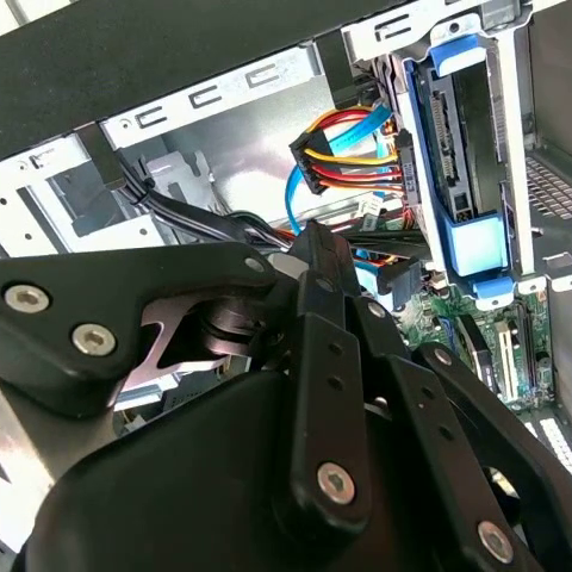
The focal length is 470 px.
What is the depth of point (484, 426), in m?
0.103
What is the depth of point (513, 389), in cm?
43.0
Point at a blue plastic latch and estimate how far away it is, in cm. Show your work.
Location: (452, 56)
Endpoints: (453, 40), (464, 68)
Size in pixels = √((464 − 453)² + (68 − 40)²) = 30 px
True size ≈ 1.0 cm
Distance = focal length × true size ÷ size in pixels = 470 × 1.0 ÷ 30 = 15.7 cm
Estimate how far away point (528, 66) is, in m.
0.307
